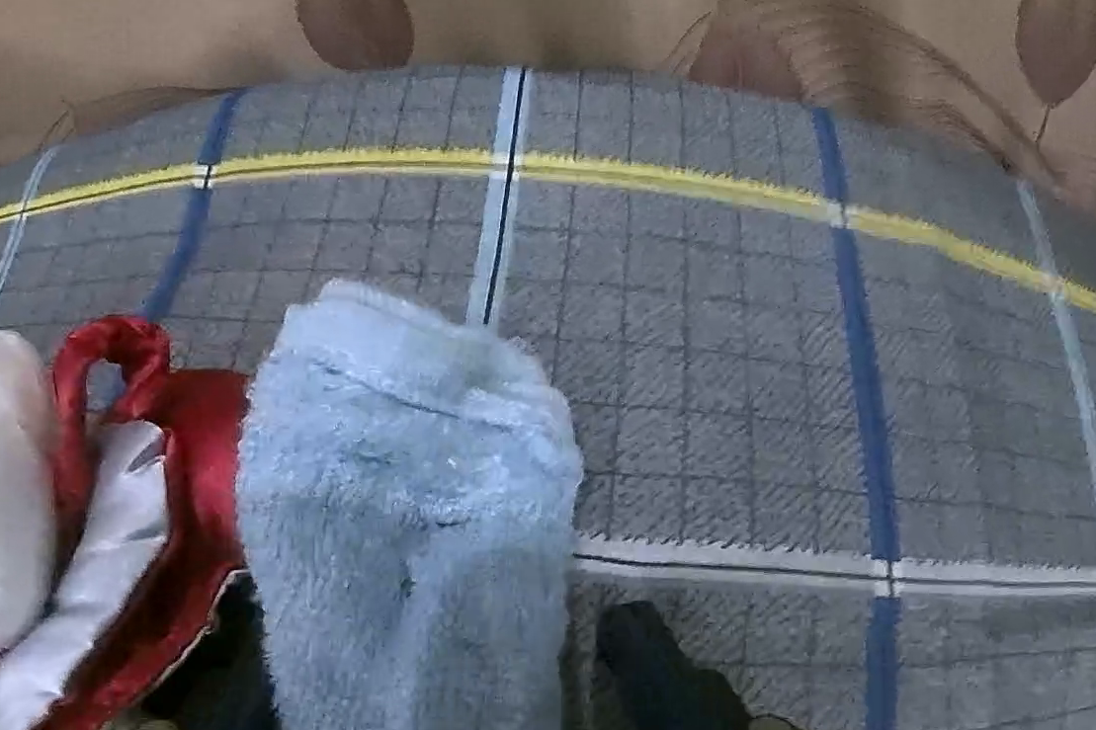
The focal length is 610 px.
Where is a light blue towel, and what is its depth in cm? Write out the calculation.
Pixel: (411, 466)
Edge pixels: (257, 589), (565, 604)
Apparent size = √((565 − 257)² + (604 − 589)²) = 308 px
Physical size ≈ 5.1 cm
Depth = focal length × physical size / apparent size = 610 × 5.1 / 308 = 10.1 cm
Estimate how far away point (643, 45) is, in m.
0.162
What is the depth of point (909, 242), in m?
0.145
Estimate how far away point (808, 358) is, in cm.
13.7
